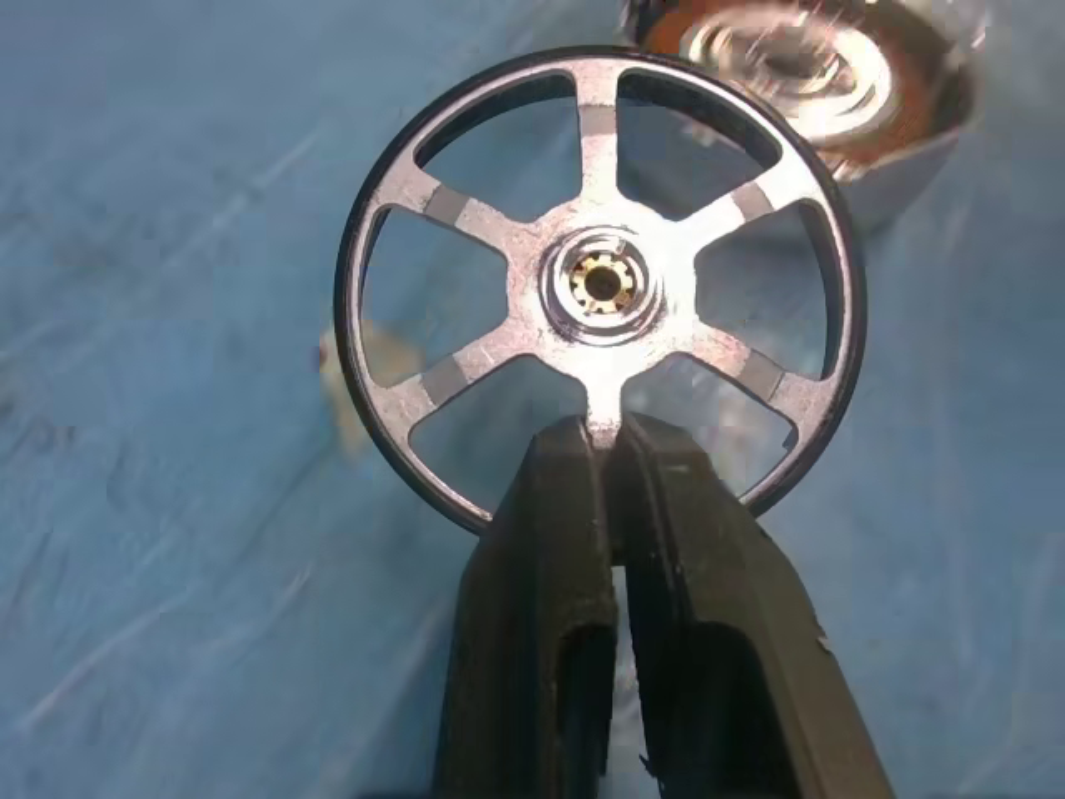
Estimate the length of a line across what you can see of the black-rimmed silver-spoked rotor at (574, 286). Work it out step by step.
Actual size ≈ 7.7 cm
Edge pixels: (336, 302), (859, 267)
Size in the image = √((859 - 336)² + (302 - 267)²) = 524 px
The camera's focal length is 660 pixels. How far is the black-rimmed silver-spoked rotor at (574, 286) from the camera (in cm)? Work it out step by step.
Distance = focal length · actual size / size in the image = 660 · 7.7 / 524 = 9.7 cm
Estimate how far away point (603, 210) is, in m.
0.10
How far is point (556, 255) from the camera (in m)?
0.10
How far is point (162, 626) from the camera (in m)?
0.12
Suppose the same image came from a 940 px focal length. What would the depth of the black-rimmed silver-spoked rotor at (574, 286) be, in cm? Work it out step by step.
Distance = focal length · actual size / size in the image = 940 · 7.7 / 524 = 13.8 cm
